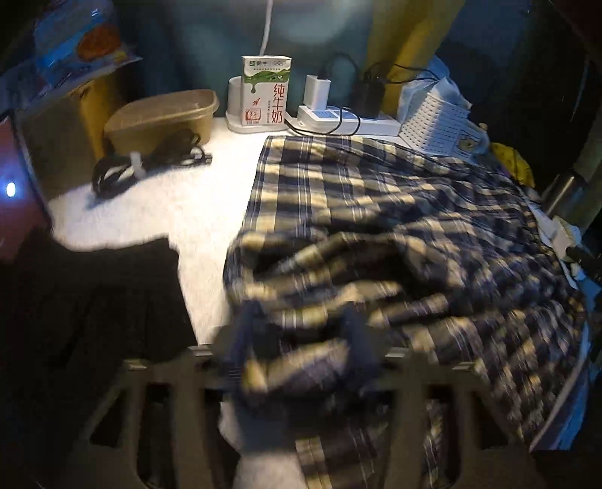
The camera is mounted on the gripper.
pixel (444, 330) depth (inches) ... 5.0
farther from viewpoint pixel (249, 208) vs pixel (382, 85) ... pixel (382, 85)
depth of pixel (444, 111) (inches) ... 11.0
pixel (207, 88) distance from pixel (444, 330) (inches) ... 17.0
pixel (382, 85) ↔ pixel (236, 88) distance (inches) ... 9.5
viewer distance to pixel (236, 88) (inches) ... 11.0
